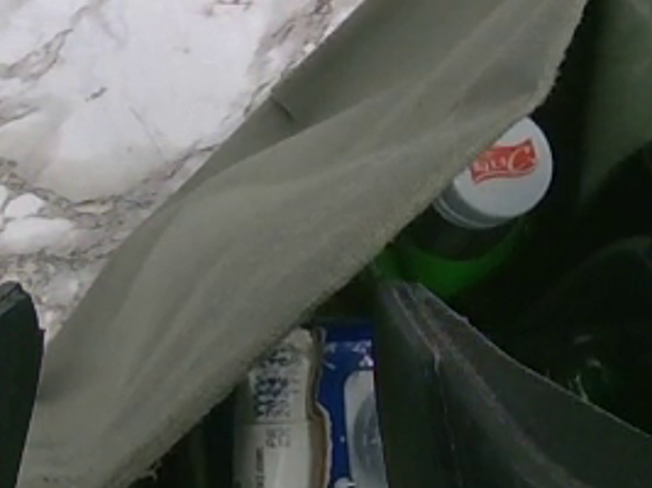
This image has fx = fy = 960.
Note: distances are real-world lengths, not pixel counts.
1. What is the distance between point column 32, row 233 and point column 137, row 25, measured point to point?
11.1 cm.
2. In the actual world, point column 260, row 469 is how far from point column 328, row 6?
31.0 cm.
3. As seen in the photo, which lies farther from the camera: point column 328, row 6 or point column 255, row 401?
Point column 328, row 6.
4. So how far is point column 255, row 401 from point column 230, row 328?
6.7 cm.
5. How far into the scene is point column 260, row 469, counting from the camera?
21.2 cm.
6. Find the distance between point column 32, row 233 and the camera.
42.8 cm.
